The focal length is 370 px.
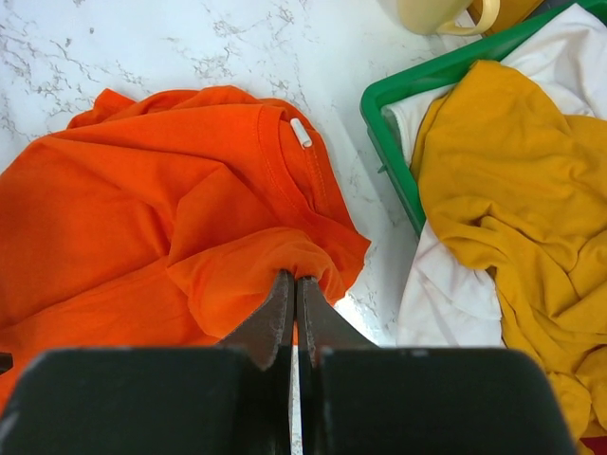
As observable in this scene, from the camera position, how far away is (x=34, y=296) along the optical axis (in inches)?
13.35

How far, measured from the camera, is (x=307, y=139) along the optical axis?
0.32m

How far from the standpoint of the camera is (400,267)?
34.9cm

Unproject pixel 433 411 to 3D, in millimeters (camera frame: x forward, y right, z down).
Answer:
(30, 11, 15)

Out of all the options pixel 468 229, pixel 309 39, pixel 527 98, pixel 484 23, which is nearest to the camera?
pixel 468 229

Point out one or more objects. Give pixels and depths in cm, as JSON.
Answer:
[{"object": "green bin", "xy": [378, 118], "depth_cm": 30.3}, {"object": "white shirt", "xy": [441, 295], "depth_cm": 27.2}, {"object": "mustard-yellow shirt", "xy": [503, 161], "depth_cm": 31.1}]

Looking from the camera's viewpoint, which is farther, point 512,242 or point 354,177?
point 354,177

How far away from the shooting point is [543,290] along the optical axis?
0.916ft

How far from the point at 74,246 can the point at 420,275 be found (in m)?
0.31

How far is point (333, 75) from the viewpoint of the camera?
374 mm

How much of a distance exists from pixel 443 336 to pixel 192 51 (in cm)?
35.6

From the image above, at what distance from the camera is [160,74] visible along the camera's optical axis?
0.37 meters

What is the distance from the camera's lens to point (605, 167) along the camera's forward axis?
0.29 meters

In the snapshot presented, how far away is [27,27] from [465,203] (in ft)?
1.50

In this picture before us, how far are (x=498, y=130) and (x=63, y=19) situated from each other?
0.44 meters

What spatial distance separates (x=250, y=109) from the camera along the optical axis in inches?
12.53

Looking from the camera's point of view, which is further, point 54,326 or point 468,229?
point 54,326

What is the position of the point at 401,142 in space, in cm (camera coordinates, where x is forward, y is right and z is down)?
(31.8, 8.6, -7.4)
